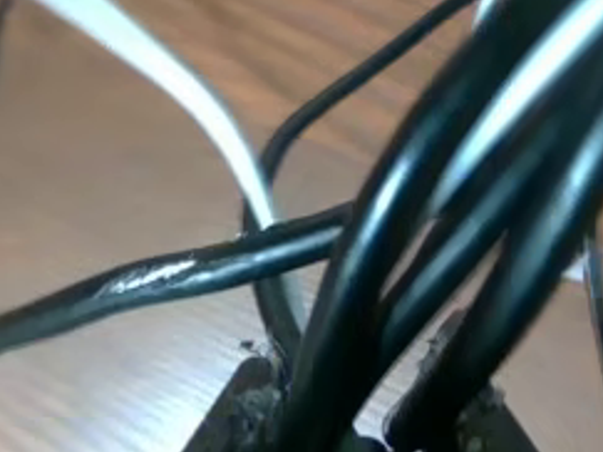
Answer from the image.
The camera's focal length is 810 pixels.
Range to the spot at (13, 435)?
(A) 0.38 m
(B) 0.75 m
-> A
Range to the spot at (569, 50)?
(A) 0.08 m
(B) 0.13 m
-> A
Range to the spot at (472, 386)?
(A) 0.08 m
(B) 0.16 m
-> A
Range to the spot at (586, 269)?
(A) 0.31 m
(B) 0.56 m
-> A
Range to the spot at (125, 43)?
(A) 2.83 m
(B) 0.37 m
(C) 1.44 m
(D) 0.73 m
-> B
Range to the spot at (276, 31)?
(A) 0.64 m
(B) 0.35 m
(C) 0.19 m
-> B
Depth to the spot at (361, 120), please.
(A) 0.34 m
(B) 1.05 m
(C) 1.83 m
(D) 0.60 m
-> A
